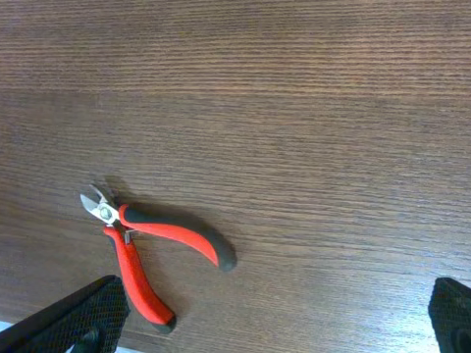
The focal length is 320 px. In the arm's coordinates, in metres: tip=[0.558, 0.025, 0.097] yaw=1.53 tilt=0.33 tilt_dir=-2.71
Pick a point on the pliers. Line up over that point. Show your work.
Pliers: pixel (124, 220)
Where the gripper would land: (300, 210)
Offset right in the picture ≈ -0.113 m
Offset up in the picture ≈ -0.010 m
Picture right, in the arm's axes = (cos(yaw), sin(yaw)) = (cos(1.53), sin(1.53)) = (0.041, 0.999)
Picture up, in the arm's axes = (-sin(yaw), cos(yaw)) = (-0.999, 0.041)
Move = offset right * picture right + offset up * picture up = -0.113 * (0.041, 0.999) + (-0.010) * (-0.999, 0.041) = (0.005, -0.113) m
Target = tip + move = (0.558, 0.025) + (0.005, -0.113) = (0.563, -0.088) m
Distance to move = sqrt(0.005^2 + (-0.113)^2) = 0.113 m
Lined up before moving (within 0.02 m)? 0.113 >= 0.02, so no
